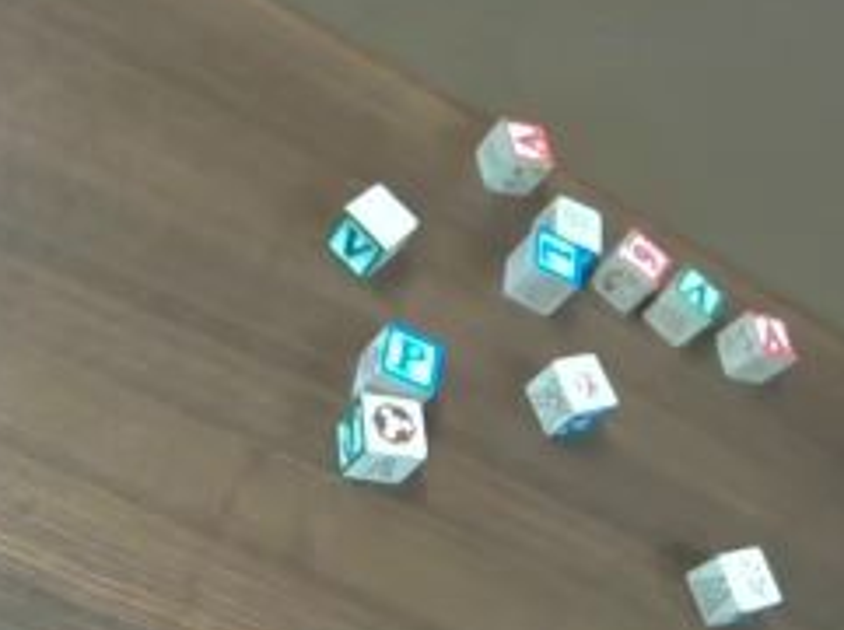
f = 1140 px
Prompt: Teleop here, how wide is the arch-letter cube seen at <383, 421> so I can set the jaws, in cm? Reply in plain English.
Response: Around 4.0 centimeters, I'd say.

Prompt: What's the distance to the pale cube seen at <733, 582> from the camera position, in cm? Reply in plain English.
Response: Maybe 56.6 centimeters.

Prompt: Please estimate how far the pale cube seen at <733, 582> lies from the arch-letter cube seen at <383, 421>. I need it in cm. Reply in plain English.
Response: My estimate is 20.0 centimeters.

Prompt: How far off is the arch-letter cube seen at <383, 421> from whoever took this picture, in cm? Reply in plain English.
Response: It's about 50.9 centimeters away.

